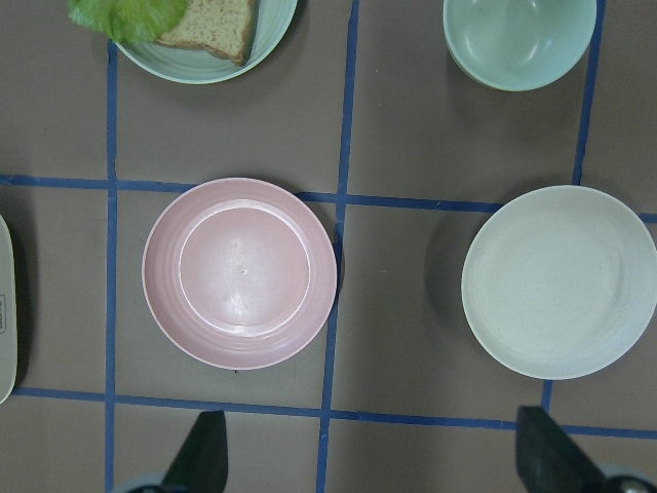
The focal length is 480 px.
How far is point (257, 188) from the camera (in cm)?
48.8
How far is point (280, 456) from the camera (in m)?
0.54
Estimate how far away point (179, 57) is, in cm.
47.8
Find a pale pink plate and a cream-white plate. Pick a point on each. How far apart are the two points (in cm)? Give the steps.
Pale pink plate: at (243, 273), depth ≈ 51.4 cm
Cream-white plate: at (561, 282), depth ≈ 50.5 cm
Difference across the image ≈ 33.8 cm
Depth difference = 51.4 - 50.5 = 0.9 cm
Straight-line distance = sqrt(difference across the image^2 + depth difference^2) = sqrt(33.8^2 + 0.9^2) = 33.8 cm
